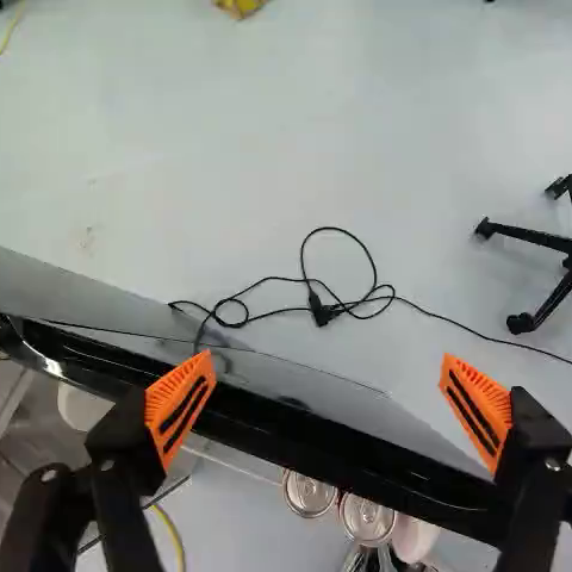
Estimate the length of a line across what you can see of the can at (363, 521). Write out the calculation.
Actual size ~ 5.1 cm
Edges: (338, 511), (390, 532)
Size in the image = sqrt((390 - 338)**2 + (532 - 511)**2) = 56 px
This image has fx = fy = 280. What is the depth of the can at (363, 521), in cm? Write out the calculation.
Distance = focal length * actual size / size in the image = 280 * 5.1 / 56 = 25.5 cm
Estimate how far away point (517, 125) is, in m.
1.18
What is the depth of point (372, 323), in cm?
104.0
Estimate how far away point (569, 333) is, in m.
0.99
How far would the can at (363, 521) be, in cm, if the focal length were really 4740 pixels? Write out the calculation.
Distance = focal length * actual size / size in the image = 4740 * 5.1 / 56 = 431.7 cm
